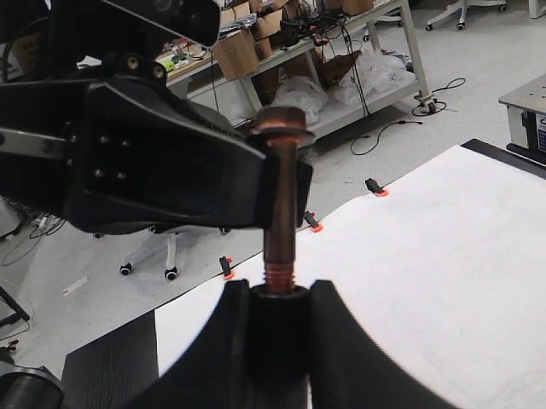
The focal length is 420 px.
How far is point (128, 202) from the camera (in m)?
0.130
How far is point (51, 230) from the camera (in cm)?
369.3
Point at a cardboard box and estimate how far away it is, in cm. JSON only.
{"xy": [235, 55], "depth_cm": 219.0}
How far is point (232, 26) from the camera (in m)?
2.248
